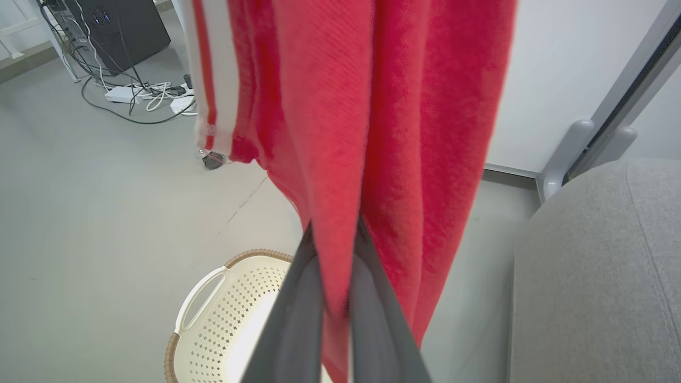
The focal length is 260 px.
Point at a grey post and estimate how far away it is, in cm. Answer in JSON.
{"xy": [569, 149], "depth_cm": 56.8}
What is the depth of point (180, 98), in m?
1.174
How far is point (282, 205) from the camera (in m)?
0.727
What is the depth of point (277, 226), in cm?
68.2
